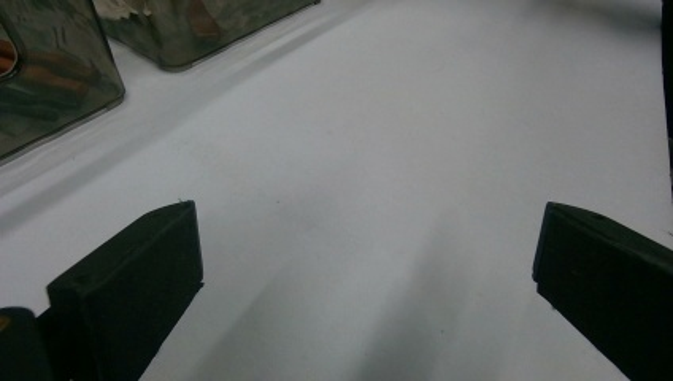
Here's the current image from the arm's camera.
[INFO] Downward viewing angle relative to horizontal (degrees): 51°
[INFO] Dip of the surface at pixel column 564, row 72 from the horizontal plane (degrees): 0°
